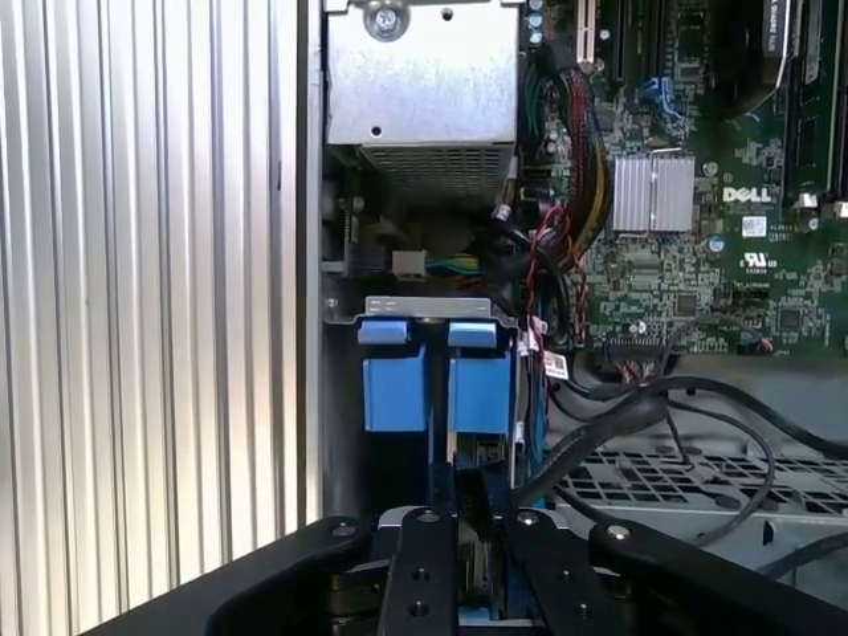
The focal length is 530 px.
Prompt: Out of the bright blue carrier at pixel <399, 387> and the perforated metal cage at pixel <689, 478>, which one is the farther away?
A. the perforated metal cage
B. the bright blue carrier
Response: A

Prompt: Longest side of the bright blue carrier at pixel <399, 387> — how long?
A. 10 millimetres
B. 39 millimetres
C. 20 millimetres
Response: B

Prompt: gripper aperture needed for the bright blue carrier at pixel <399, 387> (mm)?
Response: 22 millimetres.

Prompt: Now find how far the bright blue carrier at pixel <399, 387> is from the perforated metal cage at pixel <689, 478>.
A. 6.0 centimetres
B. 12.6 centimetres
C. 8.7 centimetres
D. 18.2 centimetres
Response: D

